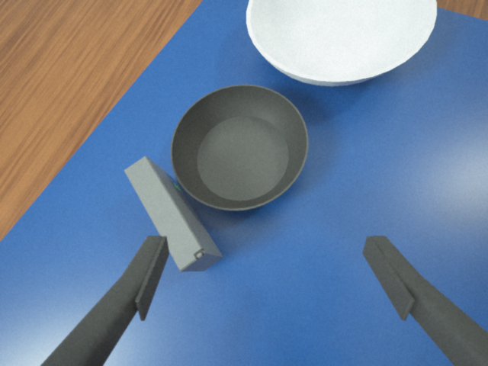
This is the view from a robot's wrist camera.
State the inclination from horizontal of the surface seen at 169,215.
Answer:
0°
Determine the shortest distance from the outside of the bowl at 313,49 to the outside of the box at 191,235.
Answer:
11.0 cm
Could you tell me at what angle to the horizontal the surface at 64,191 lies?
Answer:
0°
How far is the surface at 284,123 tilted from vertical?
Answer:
33°
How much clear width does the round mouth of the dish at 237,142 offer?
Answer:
9.7 cm
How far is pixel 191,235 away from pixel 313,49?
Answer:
19.1 cm
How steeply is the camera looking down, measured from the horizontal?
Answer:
70°
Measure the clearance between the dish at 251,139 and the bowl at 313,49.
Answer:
1.4 cm
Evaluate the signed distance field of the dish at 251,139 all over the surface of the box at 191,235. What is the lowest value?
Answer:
0.6 cm
